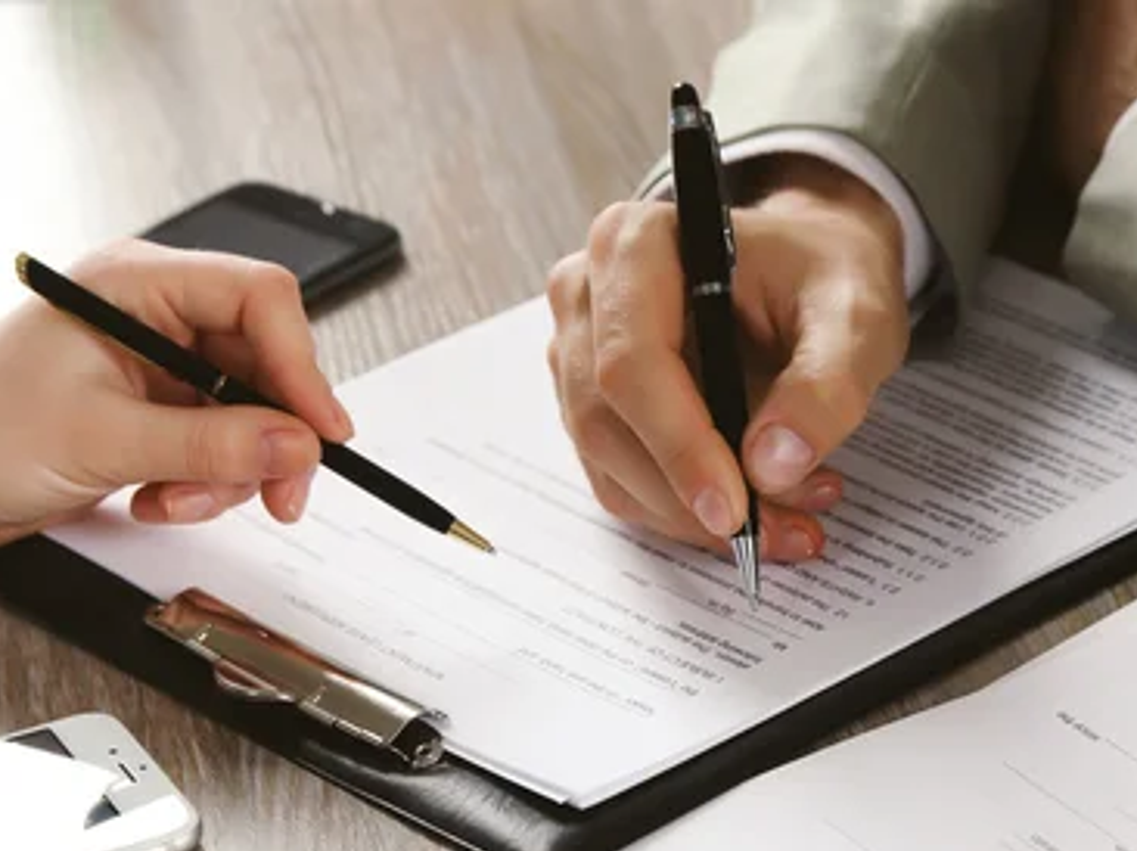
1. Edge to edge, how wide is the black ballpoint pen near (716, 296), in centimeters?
1.1
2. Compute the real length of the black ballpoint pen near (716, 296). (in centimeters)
13.2
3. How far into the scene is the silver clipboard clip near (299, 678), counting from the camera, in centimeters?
81.3
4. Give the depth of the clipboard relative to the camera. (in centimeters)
78.4
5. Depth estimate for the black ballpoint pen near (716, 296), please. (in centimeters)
85.1
